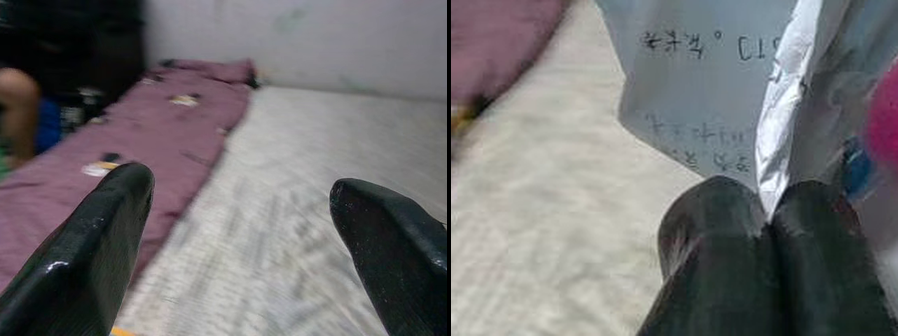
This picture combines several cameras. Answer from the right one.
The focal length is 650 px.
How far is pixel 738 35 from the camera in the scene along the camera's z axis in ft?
0.36

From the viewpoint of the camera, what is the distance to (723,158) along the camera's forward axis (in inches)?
4.75

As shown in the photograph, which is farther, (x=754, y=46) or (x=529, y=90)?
(x=529, y=90)

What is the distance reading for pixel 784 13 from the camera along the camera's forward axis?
0.11m

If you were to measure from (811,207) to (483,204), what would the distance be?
66.9cm

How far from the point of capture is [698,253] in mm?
72

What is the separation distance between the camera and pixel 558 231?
0.65m

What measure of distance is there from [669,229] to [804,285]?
0.087 feet

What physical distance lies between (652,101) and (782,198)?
36 mm

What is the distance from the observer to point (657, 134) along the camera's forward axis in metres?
0.12

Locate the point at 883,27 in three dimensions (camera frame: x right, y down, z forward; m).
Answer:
(0.036, -0.024, 0.108)

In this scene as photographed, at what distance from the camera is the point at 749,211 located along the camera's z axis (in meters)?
0.09

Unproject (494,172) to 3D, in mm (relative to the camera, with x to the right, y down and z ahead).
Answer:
(-207, 6, 763)

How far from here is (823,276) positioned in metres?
0.07

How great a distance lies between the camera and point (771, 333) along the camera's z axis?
6.3 centimetres

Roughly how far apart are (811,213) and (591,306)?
1.609 ft

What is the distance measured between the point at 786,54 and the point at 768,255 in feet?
0.13

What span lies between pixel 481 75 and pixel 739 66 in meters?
0.87

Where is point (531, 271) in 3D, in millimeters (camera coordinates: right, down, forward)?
(-132, 96, 606)
